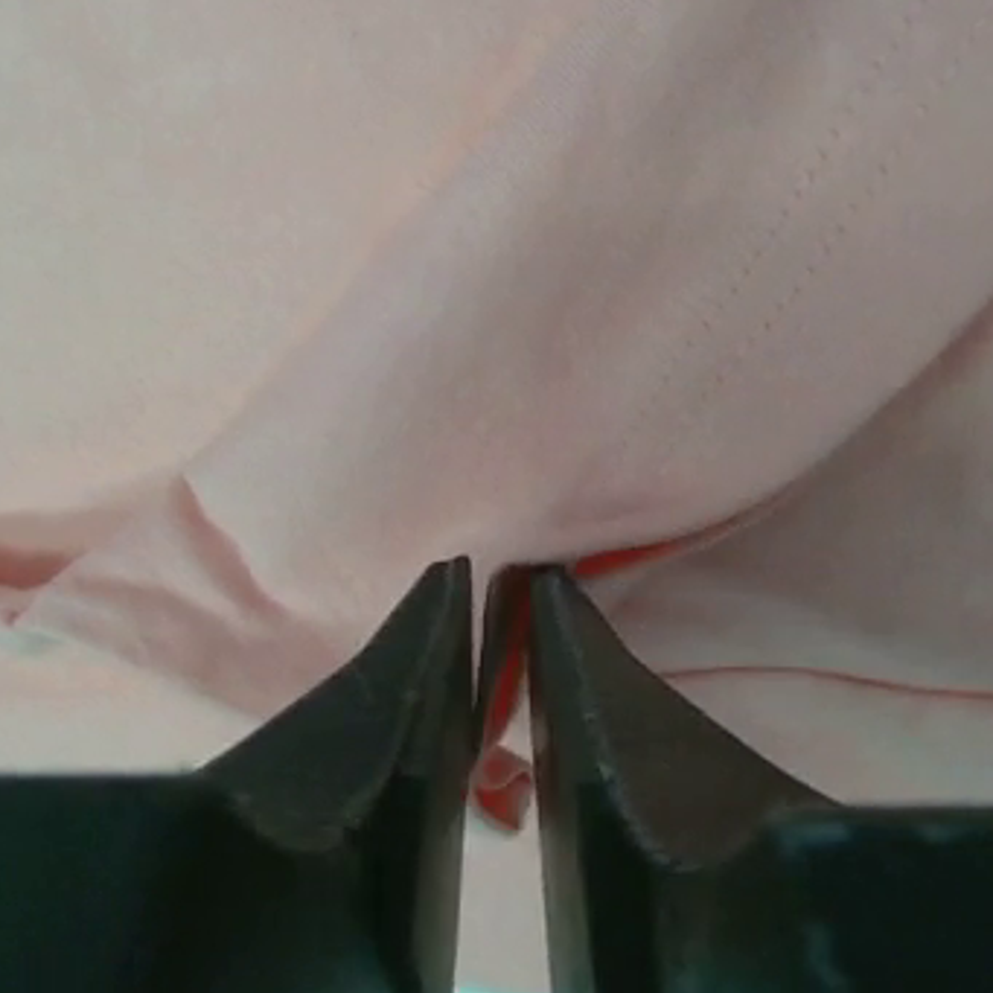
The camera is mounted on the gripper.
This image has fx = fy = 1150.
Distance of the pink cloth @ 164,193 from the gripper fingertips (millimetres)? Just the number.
80
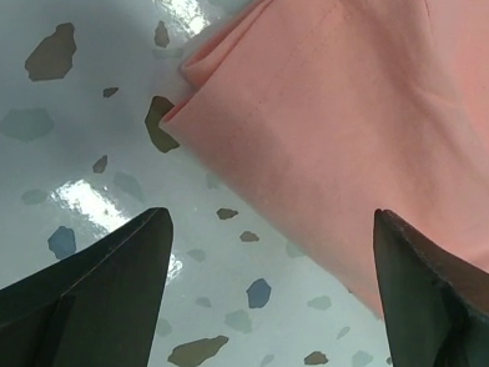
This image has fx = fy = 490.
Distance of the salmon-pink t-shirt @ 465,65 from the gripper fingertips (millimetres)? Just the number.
132
